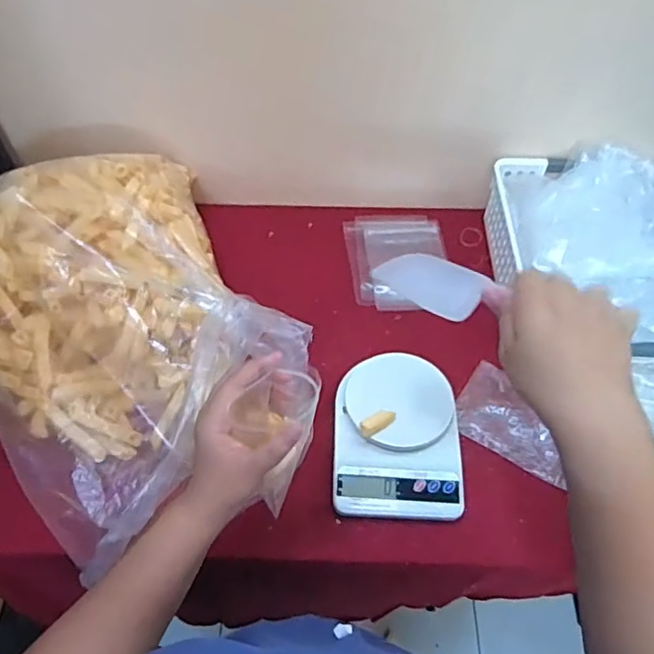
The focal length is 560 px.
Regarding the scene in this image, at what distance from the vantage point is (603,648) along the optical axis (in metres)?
0.342

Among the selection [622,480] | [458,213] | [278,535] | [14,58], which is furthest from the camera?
[458,213]

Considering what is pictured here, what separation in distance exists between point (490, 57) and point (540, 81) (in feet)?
0.249

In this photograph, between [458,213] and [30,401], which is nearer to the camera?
[30,401]

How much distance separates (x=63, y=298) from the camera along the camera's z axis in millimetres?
578

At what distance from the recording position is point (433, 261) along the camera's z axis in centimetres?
41.7

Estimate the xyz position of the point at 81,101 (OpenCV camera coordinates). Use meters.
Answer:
(-0.319, -0.284, 0.750)

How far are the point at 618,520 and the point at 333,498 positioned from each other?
28.5 cm

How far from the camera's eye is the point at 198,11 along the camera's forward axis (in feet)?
2.517

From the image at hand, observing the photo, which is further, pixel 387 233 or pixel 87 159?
pixel 387 233

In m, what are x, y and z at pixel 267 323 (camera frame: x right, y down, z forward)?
(-0.057, 0.000, 0.519)

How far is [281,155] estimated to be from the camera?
33.69 inches

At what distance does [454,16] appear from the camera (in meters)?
0.845

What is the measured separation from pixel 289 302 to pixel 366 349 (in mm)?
118

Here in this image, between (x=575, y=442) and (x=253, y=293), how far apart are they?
1.542 feet

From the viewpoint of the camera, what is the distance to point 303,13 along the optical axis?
825 mm

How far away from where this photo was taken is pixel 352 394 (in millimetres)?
604

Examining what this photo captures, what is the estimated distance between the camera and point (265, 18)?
0.806 meters

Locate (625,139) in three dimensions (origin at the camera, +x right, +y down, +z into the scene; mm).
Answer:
(395, -242, 815)

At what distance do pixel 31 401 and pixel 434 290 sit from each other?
0.424 metres

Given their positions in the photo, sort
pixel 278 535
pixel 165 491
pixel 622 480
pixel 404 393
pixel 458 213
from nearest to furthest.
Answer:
pixel 622 480 < pixel 165 491 < pixel 278 535 < pixel 404 393 < pixel 458 213

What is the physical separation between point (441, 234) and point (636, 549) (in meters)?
0.545

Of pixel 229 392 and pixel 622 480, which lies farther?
pixel 229 392
